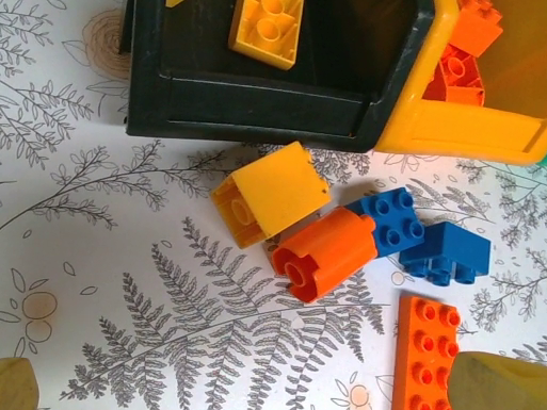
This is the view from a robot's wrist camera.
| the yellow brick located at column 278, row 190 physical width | 3.2 centimeters |
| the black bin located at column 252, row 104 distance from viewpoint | 17.7 centimeters |
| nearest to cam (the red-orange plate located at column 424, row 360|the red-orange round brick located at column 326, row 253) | The red-orange round brick |
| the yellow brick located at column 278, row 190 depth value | 18.0 centimeters |
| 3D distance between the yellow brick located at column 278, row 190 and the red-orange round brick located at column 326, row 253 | 3.5 centimeters |
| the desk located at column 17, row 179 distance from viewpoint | 17.4 centimeters |
